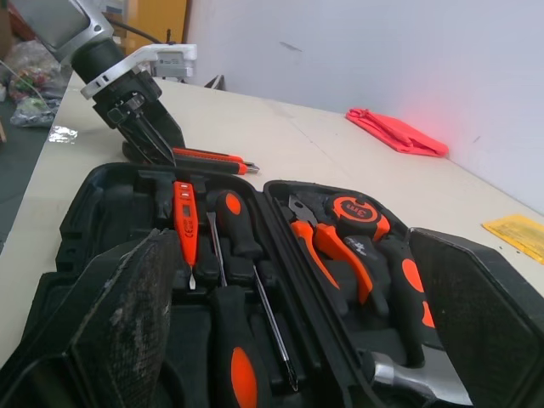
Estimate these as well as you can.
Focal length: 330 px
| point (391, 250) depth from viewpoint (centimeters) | 28 |
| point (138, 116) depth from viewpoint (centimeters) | 32 |
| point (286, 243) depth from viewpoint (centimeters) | 25 |
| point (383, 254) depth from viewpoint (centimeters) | 28 |
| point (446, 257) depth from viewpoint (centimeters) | 8 |
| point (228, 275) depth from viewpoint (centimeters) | 21 |
